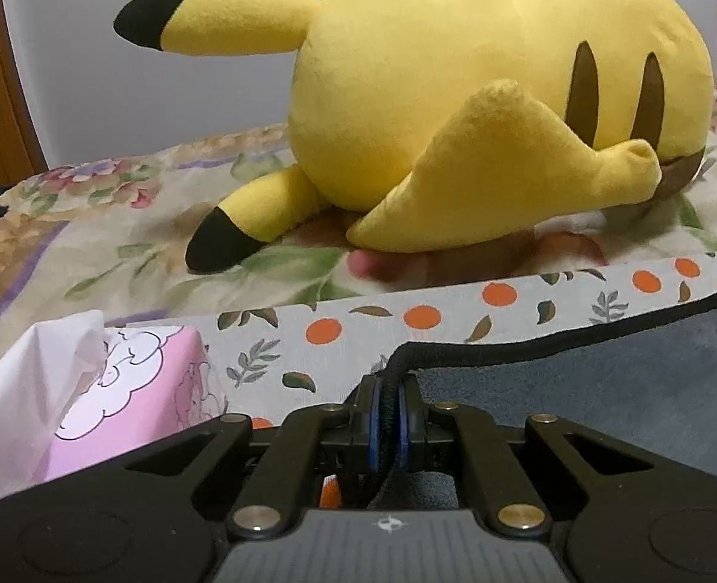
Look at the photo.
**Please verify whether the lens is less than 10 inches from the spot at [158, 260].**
No

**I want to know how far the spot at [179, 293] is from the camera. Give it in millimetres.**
347 millimetres

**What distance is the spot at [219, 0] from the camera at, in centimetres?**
26.7 centimetres

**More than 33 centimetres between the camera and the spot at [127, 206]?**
Yes

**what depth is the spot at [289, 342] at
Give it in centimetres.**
25.2 centimetres

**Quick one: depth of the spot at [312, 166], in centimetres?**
33.2 centimetres

